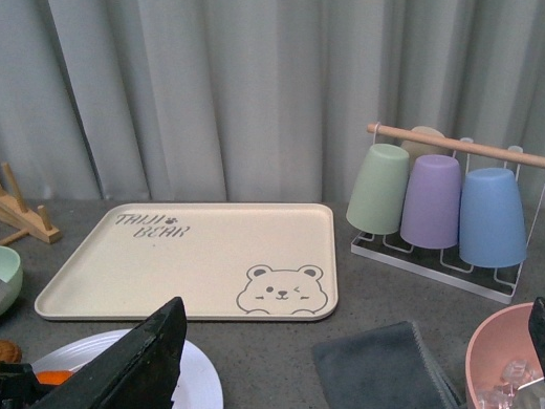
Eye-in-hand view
To bring the tool in line with the grey cloth @ (x=390, y=394), nudge it right.
The up/down move of the end effector in its own frame that lines it up with the grey cloth @ (x=390, y=394) is 28.9 centimeters down.
Along where the gripper points, the separation between its tips and the grey cloth @ (x=390, y=394) is 19.0 centimeters.
